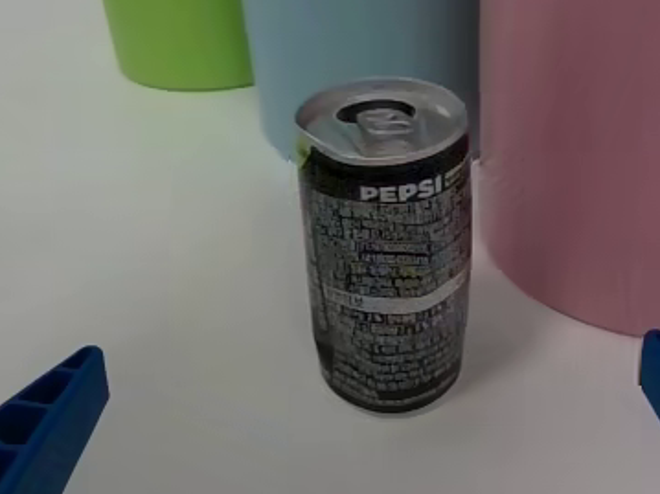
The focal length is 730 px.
**Measure the width of the can from the image. (in centimetres) Tell me briefly.**
A gripper closing on the can needs an opening of about 5.2 cm.

**how long is the can actually, not in the image
(in centimetres) Tell me briefly.**
At full length, the can measures close to 11.2 cm.

